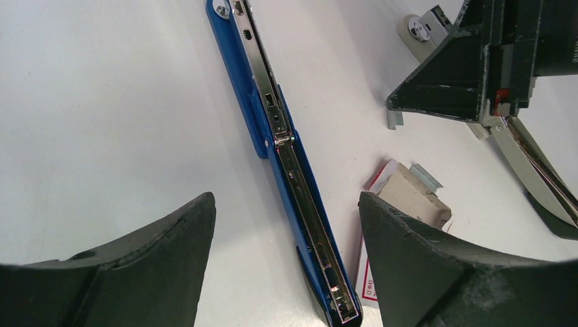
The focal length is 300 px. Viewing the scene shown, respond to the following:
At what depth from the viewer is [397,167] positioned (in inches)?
10.32

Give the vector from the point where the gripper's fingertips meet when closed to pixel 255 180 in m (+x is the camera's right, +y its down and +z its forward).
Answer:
(-0.025, -0.006, 0.078)

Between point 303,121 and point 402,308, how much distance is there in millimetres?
180

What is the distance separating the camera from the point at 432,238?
0.288ft

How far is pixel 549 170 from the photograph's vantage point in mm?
285

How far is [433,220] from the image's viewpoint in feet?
0.868

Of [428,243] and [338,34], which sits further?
[338,34]

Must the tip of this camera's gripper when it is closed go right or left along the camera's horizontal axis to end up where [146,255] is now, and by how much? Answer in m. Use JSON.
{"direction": "left", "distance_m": 0.036}

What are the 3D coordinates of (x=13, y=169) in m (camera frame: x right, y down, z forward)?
(-0.176, 0.002, 0.184)

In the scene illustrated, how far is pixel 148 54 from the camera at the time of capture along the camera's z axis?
226 mm

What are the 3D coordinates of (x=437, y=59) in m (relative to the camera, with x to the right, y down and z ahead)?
(0.108, -0.079, 0.217)

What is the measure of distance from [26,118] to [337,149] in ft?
0.736

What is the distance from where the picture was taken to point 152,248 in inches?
3.21

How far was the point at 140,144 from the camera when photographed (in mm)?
209

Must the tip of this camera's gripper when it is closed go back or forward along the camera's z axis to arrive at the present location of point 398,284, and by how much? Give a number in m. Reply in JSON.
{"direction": "back", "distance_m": 0.052}

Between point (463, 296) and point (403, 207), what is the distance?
207mm

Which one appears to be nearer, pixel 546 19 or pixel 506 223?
pixel 546 19

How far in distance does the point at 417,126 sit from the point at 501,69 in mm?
101

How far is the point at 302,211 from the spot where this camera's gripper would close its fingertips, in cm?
6.0

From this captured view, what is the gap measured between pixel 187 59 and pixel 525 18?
0.743ft

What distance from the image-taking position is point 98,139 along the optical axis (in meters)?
0.202

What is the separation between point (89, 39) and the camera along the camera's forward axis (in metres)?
0.216

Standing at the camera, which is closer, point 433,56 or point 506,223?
point 433,56

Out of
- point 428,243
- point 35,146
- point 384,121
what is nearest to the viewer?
point 428,243

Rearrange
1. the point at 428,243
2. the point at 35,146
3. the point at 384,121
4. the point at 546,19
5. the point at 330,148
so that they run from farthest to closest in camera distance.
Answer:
the point at 384,121 > the point at 330,148 > the point at 35,146 > the point at 546,19 > the point at 428,243

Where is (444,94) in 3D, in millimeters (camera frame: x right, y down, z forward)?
(117, -55, 224)

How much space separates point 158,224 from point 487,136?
322 mm
